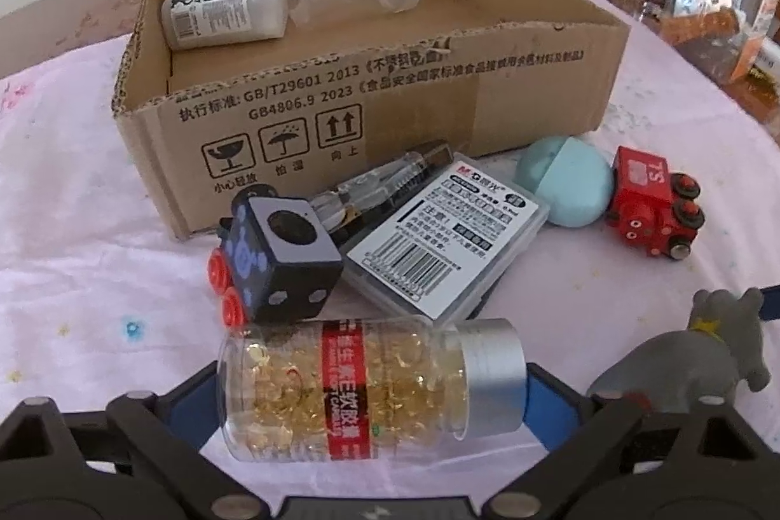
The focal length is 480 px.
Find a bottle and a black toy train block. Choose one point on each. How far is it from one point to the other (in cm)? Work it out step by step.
Bottle: pixel (351, 389), depth ≈ 12.1 cm
Black toy train block: pixel (277, 266), depth ≈ 14.1 cm
Gap across the image ≈ 3.9 cm
Depth gap = 14.1 - 12.1 = 2.0 cm
Distance = √(gap across the image² + depth gap²) = √(3.9² + 2.0²) = 4.4 cm
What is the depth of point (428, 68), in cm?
18.4
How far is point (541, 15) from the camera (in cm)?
26.8
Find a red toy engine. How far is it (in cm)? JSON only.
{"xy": [655, 211], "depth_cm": 20.0}
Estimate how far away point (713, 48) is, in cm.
32.4
